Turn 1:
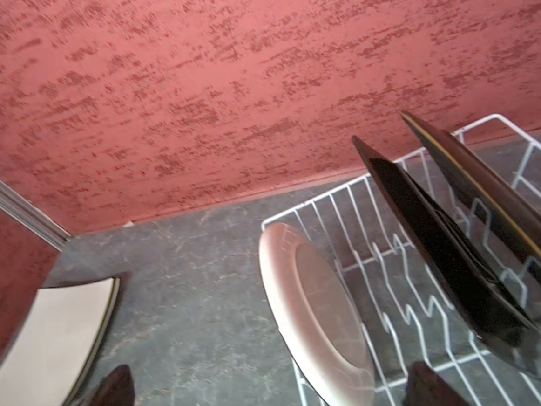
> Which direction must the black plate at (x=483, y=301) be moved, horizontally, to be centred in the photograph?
left
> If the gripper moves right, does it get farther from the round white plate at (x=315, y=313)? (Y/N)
N
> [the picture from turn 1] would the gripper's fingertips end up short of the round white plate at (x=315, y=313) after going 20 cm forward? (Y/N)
N
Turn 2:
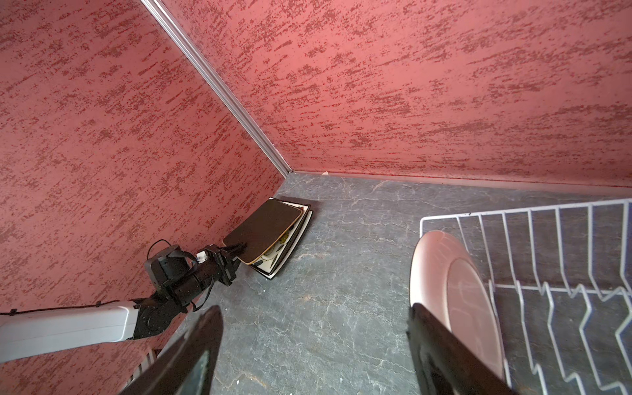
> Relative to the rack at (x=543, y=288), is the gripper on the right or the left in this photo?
left
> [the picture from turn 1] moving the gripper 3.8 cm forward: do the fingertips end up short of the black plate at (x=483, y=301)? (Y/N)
Y
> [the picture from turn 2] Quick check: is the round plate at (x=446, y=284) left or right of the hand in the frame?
right
